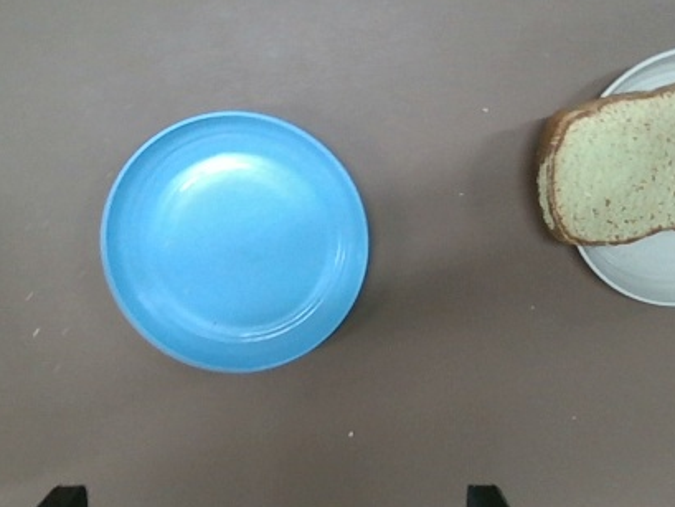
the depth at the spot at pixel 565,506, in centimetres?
Around 56.9 centimetres.
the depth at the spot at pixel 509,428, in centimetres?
Around 55.0 centimetres.
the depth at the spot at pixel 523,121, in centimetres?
Around 49.9 centimetres.
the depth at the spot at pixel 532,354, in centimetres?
Around 53.8 centimetres.
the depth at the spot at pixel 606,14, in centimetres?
Around 48.6 centimetres.
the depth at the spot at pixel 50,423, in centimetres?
Around 52.2 centimetres.
